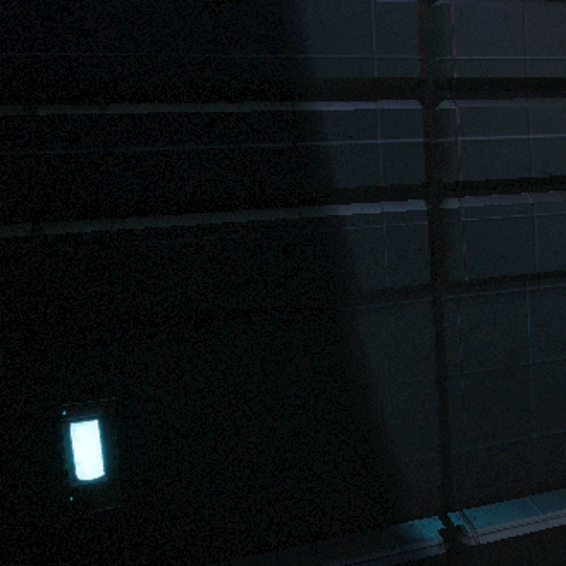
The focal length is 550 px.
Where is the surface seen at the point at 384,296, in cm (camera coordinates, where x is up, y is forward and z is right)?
(-10, 513, 98)

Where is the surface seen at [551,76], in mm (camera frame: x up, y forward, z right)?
(1981, 4719, 2575)

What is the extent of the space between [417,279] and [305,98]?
1918 millimetres

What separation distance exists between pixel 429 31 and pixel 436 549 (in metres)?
4.85

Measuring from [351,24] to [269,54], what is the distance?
0.77 metres

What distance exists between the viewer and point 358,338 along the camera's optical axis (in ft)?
16.9

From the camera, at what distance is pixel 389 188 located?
4.79 metres

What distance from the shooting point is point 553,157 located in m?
4.84

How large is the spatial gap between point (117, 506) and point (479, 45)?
16.7 ft

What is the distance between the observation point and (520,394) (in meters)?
5.40

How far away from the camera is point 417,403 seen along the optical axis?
531 cm

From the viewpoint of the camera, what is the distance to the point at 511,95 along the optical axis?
4.93 meters

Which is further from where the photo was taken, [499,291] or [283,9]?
[499,291]

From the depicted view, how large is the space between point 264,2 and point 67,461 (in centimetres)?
406

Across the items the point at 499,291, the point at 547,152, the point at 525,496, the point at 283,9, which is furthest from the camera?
the point at 525,496

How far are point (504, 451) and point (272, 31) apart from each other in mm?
4549

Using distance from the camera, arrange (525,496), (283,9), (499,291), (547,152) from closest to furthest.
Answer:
1. (283,9)
2. (547,152)
3. (499,291)
4. (525,496)

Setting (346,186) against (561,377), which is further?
(561,377)

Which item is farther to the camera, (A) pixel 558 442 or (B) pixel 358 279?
(A) pixel 558 442

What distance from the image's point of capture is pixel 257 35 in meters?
4.47

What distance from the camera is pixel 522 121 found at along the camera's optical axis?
4.76 metres

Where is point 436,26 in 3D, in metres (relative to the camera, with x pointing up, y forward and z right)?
(2.36, 4.63, 1.41)

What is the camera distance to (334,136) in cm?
465
